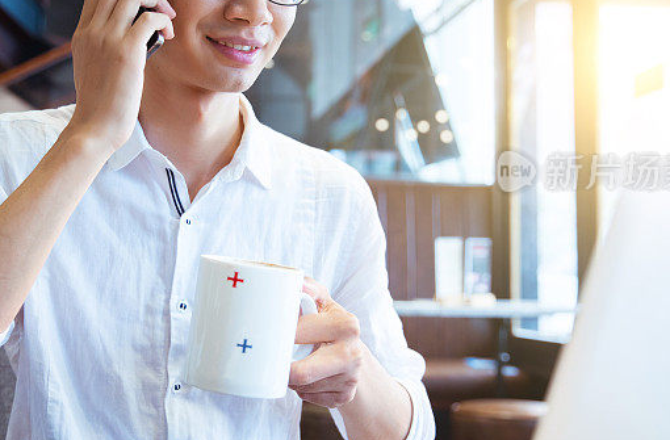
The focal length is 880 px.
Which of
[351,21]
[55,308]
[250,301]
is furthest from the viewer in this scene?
[351,21]

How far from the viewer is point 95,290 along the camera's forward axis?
1148 mm

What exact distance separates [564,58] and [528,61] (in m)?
0.34

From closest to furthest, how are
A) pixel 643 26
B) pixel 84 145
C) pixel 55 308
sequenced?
pixel 84 145, pixel 55 308, pixel 643 26

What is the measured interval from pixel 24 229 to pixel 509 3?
4441 millimetres

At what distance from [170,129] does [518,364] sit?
12.4ft

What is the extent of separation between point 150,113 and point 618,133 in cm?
319

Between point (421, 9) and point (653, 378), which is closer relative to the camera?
point (653, 378)

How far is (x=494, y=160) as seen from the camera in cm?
491

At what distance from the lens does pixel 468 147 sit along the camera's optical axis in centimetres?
480

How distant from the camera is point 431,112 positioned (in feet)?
15.2

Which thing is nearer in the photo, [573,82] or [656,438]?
[656,438]

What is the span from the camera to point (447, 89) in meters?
4.72

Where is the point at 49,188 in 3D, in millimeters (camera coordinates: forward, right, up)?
(877, -292, 32)

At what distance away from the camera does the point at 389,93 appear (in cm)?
461

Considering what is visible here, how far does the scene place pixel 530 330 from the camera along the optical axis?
4.68 m

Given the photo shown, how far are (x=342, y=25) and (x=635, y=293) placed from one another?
170 inches

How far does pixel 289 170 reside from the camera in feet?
4.36

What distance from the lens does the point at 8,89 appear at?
4969 millimetres

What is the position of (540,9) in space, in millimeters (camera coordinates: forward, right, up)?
(4711, 1090, 1119)

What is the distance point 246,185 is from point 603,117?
3216mm

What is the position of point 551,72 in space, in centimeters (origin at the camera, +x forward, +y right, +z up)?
(460, 111, 76)

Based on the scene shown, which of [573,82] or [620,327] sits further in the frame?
[573,82]
